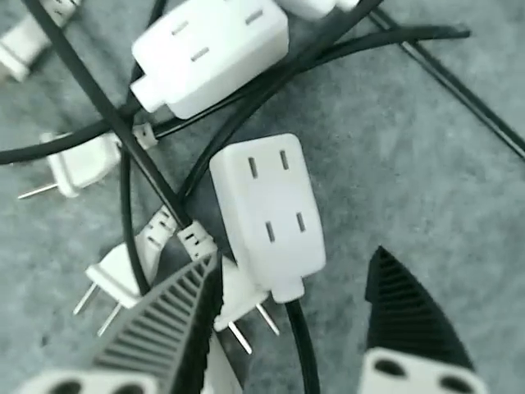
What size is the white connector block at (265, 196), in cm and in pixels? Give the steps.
Real span ≈ 5.6 cm
Edge pixels: (251, 140), (292, 299)
Span in the image = √((292 - 251)² + (299 - 140)²) = 164 px
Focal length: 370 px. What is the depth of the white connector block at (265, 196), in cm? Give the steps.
Depth = focal length · real span / span in the image = 370 · 5.6 / 164 = 12.6 cm
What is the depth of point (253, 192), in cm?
12.1
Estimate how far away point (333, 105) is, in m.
0.145
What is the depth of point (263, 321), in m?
0.147
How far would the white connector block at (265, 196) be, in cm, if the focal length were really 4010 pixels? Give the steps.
Depth = focal length · real span / span in the image = 4010 · 5.6 / 164 = 136.9 cm
